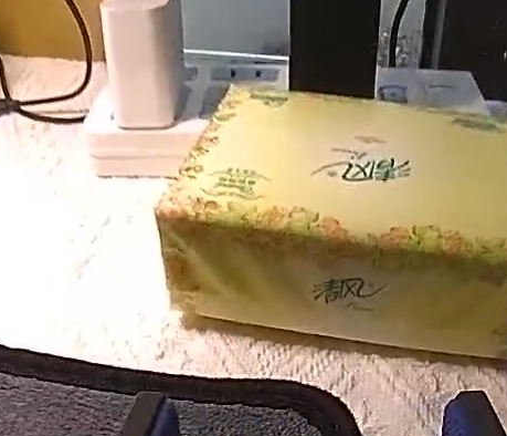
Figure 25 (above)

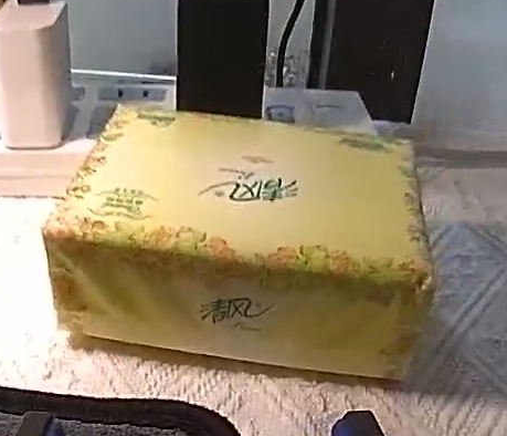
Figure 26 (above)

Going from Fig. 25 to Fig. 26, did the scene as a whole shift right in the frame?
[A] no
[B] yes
[A] no
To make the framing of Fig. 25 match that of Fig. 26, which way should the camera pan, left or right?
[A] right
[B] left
[A] right
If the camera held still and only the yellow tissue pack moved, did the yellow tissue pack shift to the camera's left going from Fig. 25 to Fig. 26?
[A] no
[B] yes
[B] yes
